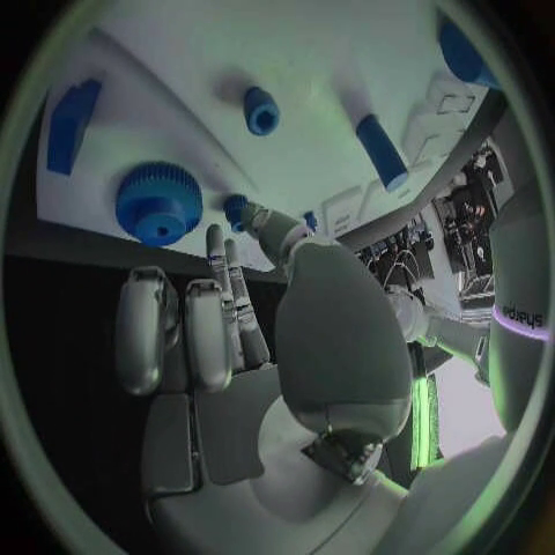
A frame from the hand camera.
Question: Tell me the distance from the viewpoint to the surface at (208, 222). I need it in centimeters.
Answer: 14.0 cm.

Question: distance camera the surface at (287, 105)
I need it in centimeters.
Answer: 6.2 cm.

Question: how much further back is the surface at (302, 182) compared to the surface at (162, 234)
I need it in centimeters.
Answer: 4.0 cm.

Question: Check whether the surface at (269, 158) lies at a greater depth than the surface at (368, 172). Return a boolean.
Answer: False

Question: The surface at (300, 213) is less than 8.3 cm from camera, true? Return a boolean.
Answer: False

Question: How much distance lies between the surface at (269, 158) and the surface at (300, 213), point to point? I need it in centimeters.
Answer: 9.7 cm.

